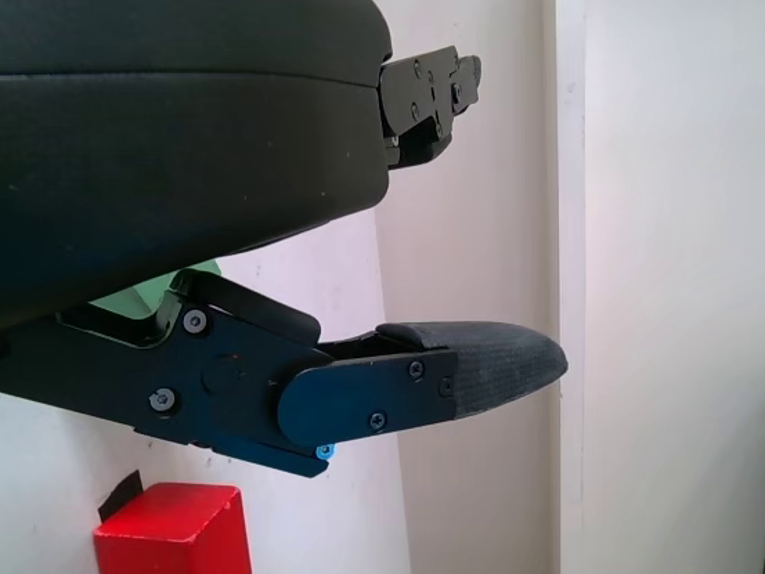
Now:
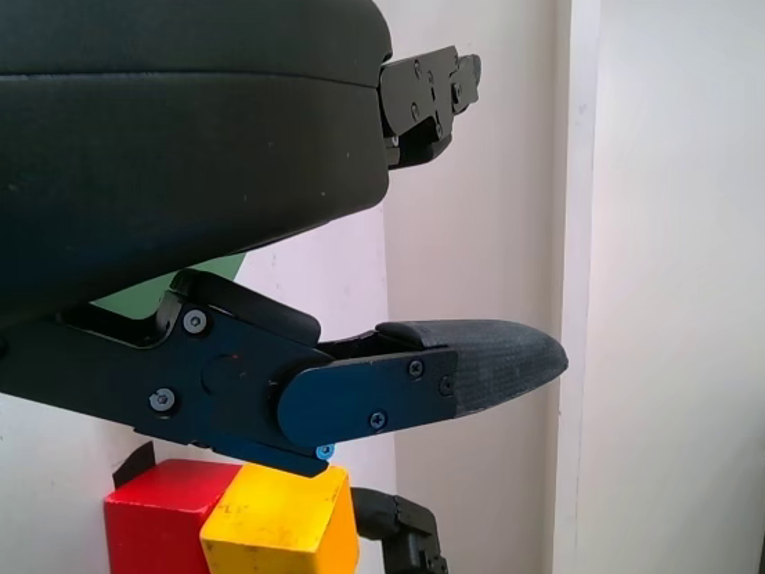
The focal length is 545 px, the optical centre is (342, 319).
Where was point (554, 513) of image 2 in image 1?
[559, 496]
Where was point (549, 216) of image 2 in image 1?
[542, 199]
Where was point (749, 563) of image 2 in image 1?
[756, 534]
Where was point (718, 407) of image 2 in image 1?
[721, 382]
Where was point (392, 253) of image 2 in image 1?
[385, 244]
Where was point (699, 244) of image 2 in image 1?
[696, 219]
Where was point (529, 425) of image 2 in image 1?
[531, 410]
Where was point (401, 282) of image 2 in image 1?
[396, 273]
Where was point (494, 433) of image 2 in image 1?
[496, 419]
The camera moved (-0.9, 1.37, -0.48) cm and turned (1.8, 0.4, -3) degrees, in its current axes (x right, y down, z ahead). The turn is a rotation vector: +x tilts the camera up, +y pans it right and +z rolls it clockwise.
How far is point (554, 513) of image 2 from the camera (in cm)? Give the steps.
In image 1: (559, 496)
Lens distortion: small
With the camera's turn undone = (559, 496) rotated by (-1.8, -0.4, 3) degrees = (547, 526)
Disparity in y = 526 - 513 = 13 px
Pixels from centre = 526 - 319 = 207 px
Depth = (focal length * move down - pixels from centre * move ahead) / disparity = (545 * 1.37 - 207 * (-0.48)) / 13 = (746.65 - (-99.36)) / 13 = 846.01 / 13 = 65.1 cm
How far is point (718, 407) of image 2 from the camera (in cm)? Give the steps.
In image 1: (721, 382)
Lens distortion: small
With the camera's turn undone = (721, 382) rotated by (-1.8, -0.4, 3) degrees = (713, 419)
Disparity in y = 419 - 407 = 12 px
Pixels from centre = 419 - 319 = 100 px
Depth = (focal length * move down - pixels from centre * move ahead) / disparity = (545 * 1.37 - 100 * (-0.48)) / 12 = (746.65 - (-48)) / 12 = 794.65 / 12 = 66.2 cm
